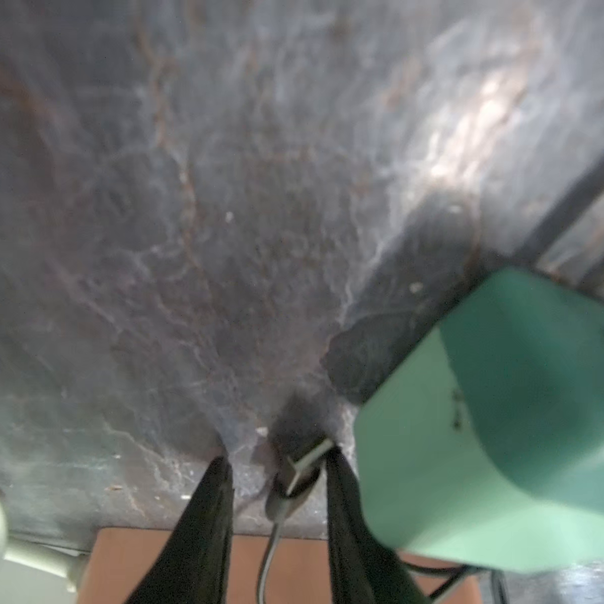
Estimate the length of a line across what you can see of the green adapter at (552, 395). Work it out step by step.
Actual span: about 4.7 cm
Edge pixels: (533, 275), (580, 563)
Apparent span = sqrt((580 - 533)^2 + (563 - 275)^2) = 292 px
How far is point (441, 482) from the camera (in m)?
0.050
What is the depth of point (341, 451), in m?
0.092
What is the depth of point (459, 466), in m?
0.047
